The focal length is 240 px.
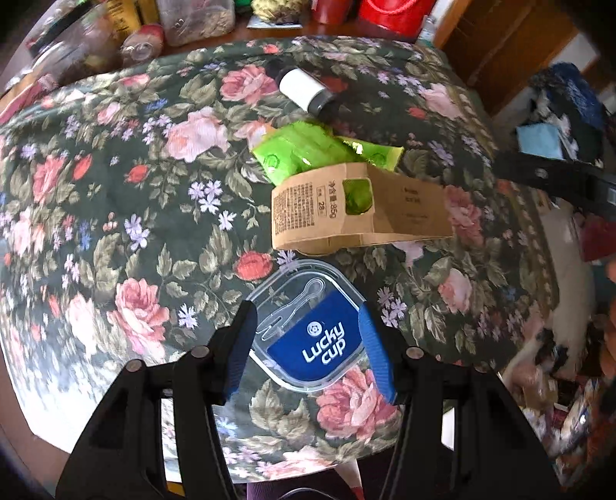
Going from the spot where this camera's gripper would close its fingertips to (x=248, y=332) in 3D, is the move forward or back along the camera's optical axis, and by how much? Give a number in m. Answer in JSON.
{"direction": "back", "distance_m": 0.032}

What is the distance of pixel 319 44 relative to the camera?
18.2cm

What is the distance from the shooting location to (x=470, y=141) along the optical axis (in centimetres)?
19.3

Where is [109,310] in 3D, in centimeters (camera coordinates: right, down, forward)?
(-14.6, 4.6, 12.3)

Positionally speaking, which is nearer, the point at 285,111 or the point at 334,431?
the point at 334,431

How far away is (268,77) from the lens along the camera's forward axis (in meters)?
0.179

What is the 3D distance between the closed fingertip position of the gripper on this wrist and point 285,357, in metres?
0.035

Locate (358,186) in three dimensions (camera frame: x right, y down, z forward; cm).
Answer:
(2.6, -3.2, 12.0)

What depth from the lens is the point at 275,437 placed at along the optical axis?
0.393 ft

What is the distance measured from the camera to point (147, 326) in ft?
0.411

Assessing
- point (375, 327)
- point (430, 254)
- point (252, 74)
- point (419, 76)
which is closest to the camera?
point (375, 327)

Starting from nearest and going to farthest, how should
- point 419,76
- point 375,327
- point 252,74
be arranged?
point 375,327 → point 252,74 → point 419,76

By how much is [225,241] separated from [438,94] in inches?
10.94

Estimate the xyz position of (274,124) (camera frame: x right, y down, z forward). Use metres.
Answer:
(-0.027, -0.097, 0.166)

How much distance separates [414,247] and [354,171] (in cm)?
7.6

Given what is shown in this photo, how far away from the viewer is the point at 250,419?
12.2 centimetres

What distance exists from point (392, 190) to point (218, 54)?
203mm

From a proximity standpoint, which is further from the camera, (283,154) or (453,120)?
(453,120)

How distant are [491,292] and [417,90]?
0.220 m

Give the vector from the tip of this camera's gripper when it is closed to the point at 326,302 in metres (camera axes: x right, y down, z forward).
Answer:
(0.011, -0.001, 0.012)

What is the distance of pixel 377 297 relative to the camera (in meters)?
0.146

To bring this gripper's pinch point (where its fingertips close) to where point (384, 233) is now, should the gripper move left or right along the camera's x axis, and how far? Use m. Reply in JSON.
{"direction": "right", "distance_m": 0.039}

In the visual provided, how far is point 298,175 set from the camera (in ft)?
0.425

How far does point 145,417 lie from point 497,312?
9.60 inches

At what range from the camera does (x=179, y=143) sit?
6.10 inches

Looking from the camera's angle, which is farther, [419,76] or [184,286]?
[419,76]

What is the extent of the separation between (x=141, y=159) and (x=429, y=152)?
0.809ft
